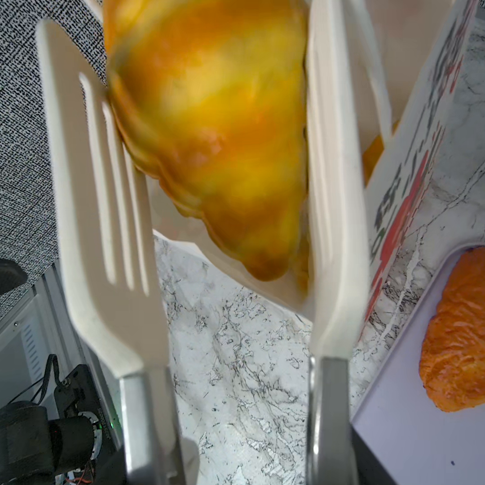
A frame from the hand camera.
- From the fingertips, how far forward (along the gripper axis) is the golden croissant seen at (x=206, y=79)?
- 1.1in
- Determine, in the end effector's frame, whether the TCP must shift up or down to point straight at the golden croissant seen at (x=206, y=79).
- up
